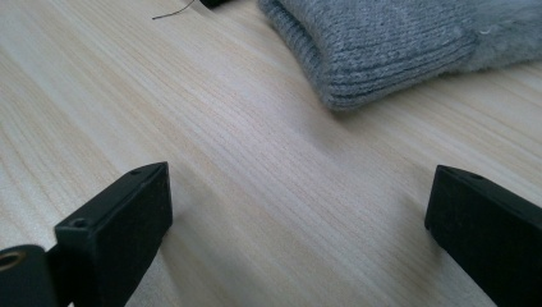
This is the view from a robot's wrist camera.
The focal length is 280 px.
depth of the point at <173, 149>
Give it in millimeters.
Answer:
112
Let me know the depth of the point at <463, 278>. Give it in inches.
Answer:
3.5
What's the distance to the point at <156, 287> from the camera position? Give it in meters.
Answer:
0.089
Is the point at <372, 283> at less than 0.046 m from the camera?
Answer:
nope
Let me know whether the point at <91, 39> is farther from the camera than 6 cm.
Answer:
yep
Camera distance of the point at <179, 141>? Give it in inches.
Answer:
4.5
